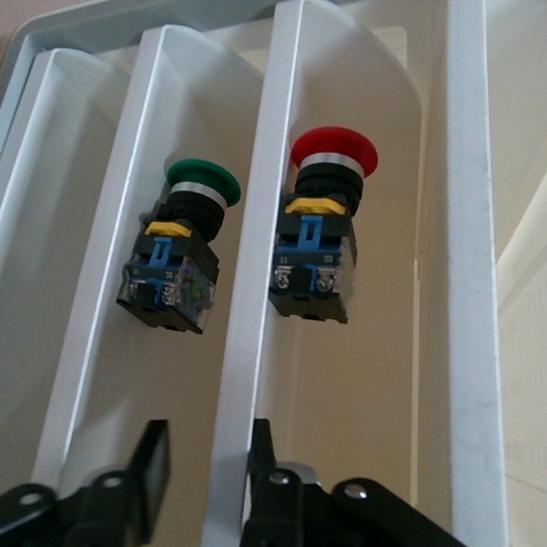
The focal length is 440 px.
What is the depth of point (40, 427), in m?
0.220
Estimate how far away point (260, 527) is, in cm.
9.1
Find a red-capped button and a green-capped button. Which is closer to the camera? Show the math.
Red-capped button: at (319, 227), depth ≈ 16.5 cm
Green-capped button: at (189, 244), depth ≈ 19.0 cm
Compare the depths: 16.5 < 19.0
Closer to the camera: red-capped button
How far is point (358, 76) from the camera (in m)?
0.205
